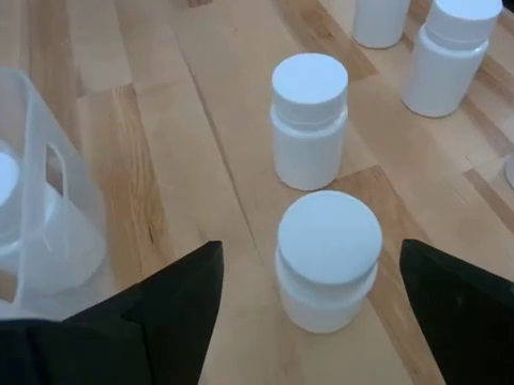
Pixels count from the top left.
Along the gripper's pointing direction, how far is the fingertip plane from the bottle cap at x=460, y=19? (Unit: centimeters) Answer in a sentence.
Along the tool axis, the bottle cap at x=460, y=19 sits beyond the tool tip by 10.4 cm.
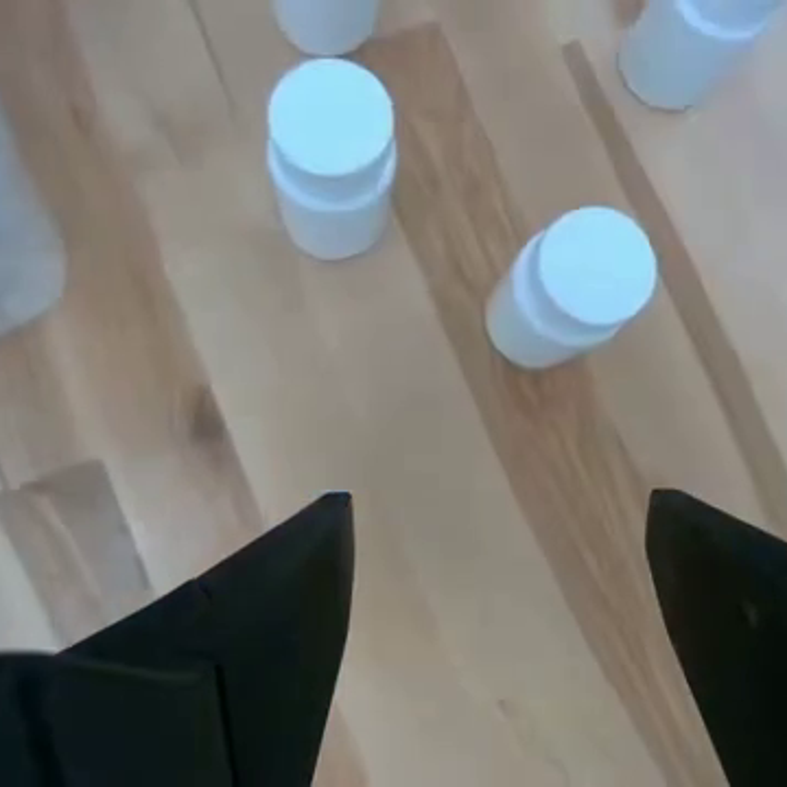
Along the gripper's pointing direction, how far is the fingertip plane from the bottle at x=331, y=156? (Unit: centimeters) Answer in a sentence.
Along the tool axis, the bottle at x=331, y=156 sits beyond the tool tip by 11.2 cm.
